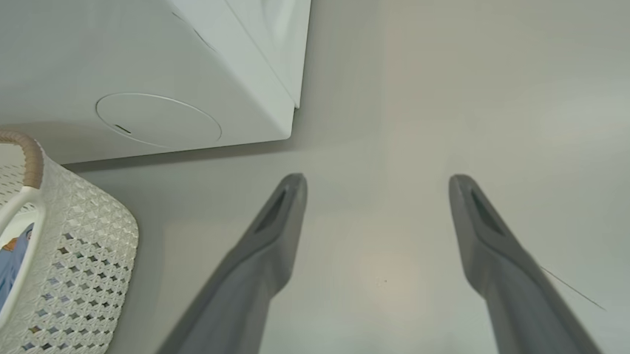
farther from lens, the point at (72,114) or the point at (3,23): The point at (72,114).
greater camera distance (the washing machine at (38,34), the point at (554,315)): The washing machine at (38,34).
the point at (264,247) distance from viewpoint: 8.6 cm.
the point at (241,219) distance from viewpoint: 42.4 cm.
